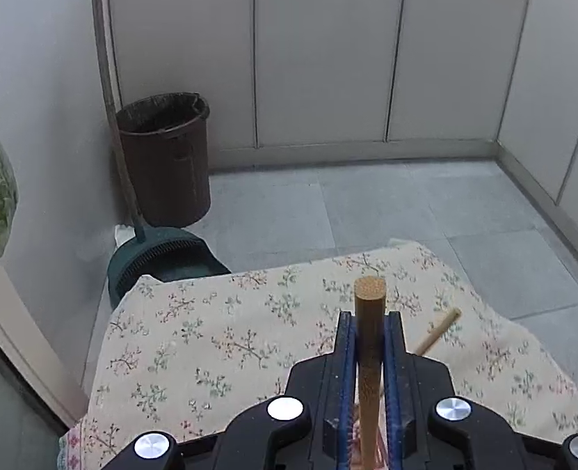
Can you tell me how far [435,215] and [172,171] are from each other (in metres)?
0.725

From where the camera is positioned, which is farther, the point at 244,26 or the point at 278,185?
the point at 278,185

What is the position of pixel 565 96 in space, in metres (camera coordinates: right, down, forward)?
(0.724, -0.374, 0.925)

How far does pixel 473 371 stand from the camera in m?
0.478

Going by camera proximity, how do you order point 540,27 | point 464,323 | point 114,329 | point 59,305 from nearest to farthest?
point 464,323 → point 114,329 → point 59,305 → point 540,27

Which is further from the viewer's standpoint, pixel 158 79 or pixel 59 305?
pixel 158 79

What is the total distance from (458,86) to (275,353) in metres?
1.054

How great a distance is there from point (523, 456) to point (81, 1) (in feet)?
3.507

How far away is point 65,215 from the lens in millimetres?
798

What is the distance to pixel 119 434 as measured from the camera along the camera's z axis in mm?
436

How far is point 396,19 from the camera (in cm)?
105.4

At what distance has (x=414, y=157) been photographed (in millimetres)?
1360

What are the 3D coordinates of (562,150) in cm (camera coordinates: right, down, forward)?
(73.4, -23.2, 97.8)

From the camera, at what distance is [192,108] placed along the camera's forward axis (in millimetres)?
1092

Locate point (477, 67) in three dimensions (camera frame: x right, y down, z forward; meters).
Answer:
(0.561, -0.519, 1.150)

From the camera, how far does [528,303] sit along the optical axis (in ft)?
2.899

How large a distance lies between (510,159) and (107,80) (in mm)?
1208

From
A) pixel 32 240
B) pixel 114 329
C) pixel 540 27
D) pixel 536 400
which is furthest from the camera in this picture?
pixel 540 27

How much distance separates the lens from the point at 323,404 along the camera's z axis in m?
0.084

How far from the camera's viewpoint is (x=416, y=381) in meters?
0.088

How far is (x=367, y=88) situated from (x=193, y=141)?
20.92 inches

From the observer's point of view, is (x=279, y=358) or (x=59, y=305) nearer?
(x=279, y=358)

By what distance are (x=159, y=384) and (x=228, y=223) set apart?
2.328 ft
